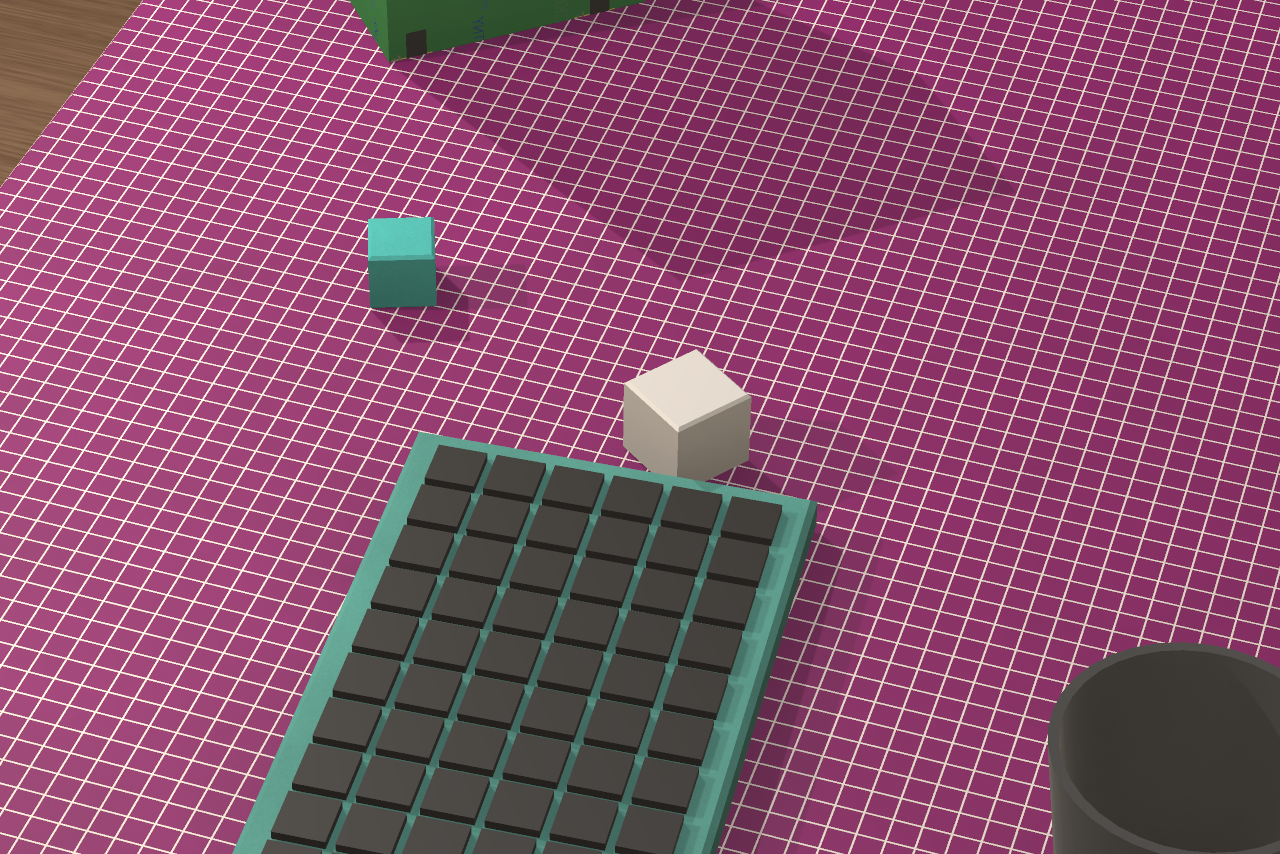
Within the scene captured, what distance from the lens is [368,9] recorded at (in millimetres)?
1288

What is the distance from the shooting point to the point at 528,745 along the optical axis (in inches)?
39.48

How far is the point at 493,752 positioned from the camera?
100.1cm

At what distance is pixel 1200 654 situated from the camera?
931 millimetres

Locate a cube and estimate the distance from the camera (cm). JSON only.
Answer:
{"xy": [402, 262], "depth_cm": 116.2}

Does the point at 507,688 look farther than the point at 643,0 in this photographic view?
No

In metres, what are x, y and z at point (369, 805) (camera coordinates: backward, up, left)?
(-0.989, -0.108, 0.077)

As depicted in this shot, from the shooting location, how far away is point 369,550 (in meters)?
1.07

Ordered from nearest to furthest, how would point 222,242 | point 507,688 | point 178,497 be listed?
1. point 507,688
2. point 178,497
3. point 222,242

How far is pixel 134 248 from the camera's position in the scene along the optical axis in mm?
1198

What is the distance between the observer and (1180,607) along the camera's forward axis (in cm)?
107.3

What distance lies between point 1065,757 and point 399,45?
467 mm

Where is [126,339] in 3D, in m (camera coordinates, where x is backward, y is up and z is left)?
(-1.162, 0.029, 0.171)

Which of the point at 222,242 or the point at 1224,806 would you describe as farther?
the point at 222,242

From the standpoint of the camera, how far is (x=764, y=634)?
1.04 meters

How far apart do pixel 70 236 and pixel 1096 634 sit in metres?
0.39

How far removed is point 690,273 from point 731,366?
0.05m

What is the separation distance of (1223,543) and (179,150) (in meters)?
0.40
